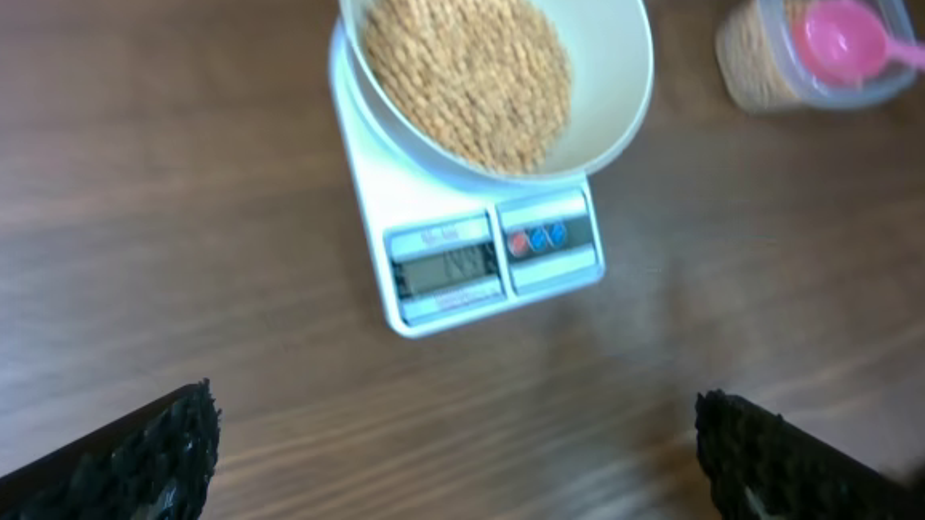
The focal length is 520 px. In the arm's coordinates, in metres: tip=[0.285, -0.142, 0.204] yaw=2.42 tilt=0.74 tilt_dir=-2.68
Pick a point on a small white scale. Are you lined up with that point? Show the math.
Small white scale: at (480, 248)
Where the gripper would land if lowered vertically: (342, 368)
Error right in the image ≈ 0.076 m
Error up in the image ≈ 0.071 m
Image right, in the arm's axes = (cos(yaw), sin(yaw)) = (cos(2.42), sin(2.42)) = (-0.751, 0.661)
Image up, in the arm's axes = (-sin(yaw), cos(yaw)) = (-0.661, -0.751)
Move = error right · image right + error up · image up = 0.076 · (-0.751, 0.661) + 0.071 · (-0.661, -0.751) = (-0.104, -0.003) m
Target = tip + move = (0.285, -0.142) + (-0.104, -0.003) = (0.181, -0.145) m
Length of the move = √((-0.104)² + (-0.003)²) = 0.104 m
Lined up (within 0.02 m)? 0.104 ≥ 0.02, so no
